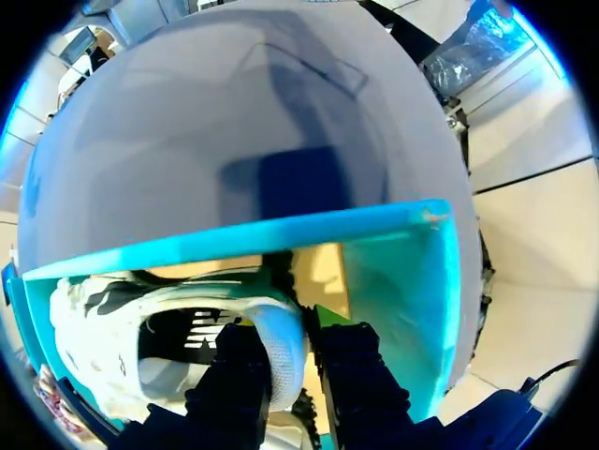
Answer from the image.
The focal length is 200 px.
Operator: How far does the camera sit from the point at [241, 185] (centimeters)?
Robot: 19.3
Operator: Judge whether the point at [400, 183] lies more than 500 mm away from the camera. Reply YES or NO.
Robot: NO
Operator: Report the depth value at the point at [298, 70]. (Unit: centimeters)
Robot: 20.9
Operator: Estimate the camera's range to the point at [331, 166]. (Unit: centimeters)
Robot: 20.0
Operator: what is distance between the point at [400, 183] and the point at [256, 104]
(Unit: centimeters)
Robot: 19.4
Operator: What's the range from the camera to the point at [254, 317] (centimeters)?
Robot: 7.8
